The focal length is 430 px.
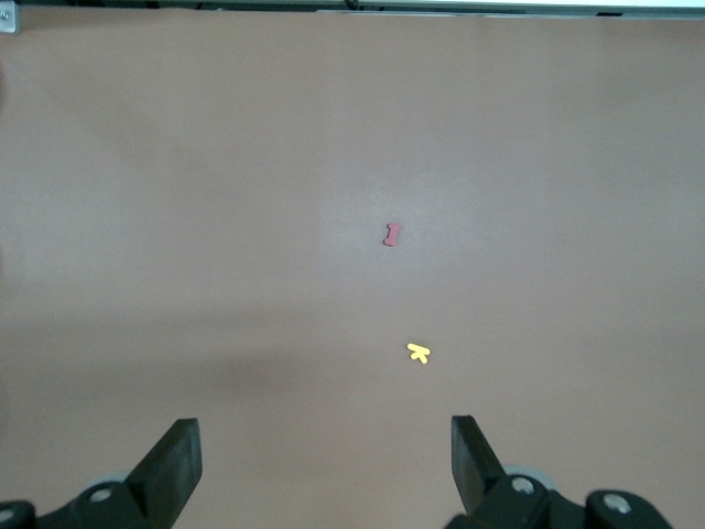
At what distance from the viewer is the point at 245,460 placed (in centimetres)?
61.2

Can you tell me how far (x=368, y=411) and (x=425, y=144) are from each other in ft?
1.293

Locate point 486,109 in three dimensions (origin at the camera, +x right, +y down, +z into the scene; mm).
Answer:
(190, -226, 613)

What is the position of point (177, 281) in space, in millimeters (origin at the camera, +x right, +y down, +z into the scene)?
(-249, 22, 597)

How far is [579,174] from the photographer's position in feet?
2.050

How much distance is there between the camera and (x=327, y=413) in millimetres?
616

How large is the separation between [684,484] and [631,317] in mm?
274

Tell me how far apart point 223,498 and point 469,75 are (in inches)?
27.83

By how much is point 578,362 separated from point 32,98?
2.830 ft

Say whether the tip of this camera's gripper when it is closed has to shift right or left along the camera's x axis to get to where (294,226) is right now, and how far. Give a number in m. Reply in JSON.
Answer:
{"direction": "left", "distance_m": 0.074}

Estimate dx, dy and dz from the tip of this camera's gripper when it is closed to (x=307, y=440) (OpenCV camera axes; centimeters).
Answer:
(-5.8, 19.3, 45.2)

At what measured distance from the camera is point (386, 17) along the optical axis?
0.600m

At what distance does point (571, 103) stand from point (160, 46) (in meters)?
0.591

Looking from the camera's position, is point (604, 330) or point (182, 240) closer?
point (182, 240)

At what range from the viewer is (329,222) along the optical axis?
0.606m

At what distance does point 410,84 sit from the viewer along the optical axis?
60.5 centimetres

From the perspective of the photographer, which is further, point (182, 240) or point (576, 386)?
point (576, 386)

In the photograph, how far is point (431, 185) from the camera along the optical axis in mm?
613

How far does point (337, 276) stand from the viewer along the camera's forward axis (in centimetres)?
61.0

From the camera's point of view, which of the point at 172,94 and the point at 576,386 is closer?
the point at 172,94

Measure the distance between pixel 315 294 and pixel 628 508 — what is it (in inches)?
20.87

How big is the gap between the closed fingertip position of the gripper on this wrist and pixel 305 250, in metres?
0.453

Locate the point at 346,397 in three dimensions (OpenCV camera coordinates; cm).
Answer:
(-1.2, 19.0, 61.7)

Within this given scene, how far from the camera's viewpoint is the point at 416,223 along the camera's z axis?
2.015ft

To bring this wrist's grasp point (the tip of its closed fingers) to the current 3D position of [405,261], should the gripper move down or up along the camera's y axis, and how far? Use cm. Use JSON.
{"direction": "up", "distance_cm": 6.6}
